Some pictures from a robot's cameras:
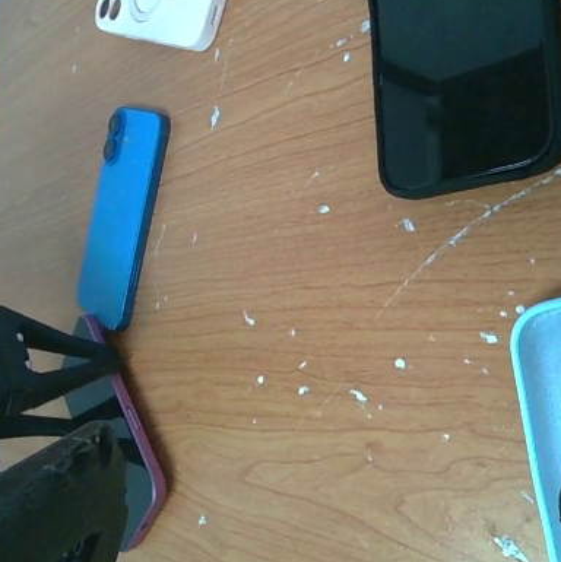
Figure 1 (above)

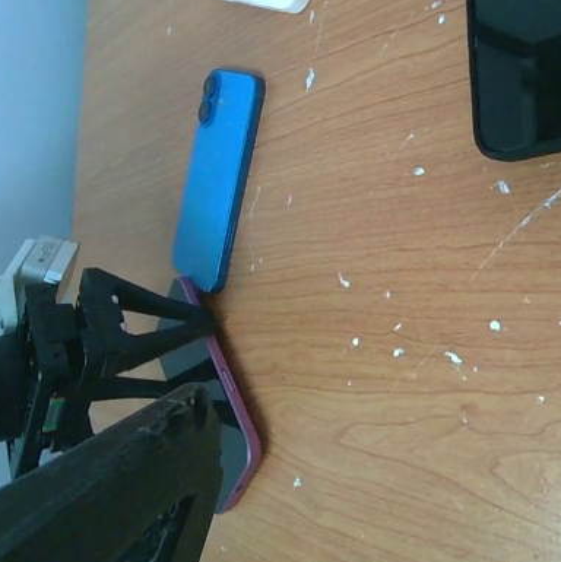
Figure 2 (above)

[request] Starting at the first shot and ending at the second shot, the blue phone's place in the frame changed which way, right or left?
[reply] right
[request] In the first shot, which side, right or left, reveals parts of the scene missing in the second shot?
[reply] right
